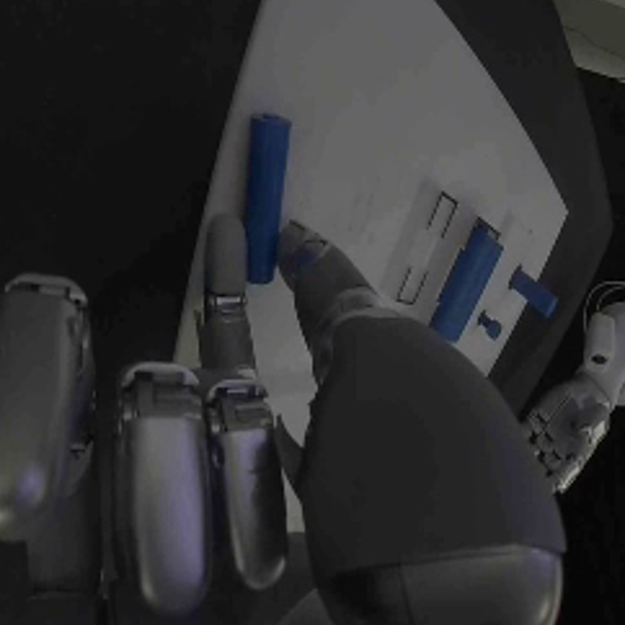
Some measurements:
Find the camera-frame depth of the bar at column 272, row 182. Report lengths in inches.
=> 4.6
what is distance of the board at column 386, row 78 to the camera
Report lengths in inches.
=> 5.5
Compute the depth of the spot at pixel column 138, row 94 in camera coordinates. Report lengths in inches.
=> 3.7
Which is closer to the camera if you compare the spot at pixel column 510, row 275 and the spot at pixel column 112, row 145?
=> spot at pixel column 112, row 145
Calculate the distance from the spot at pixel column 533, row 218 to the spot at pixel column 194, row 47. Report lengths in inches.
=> 12.1
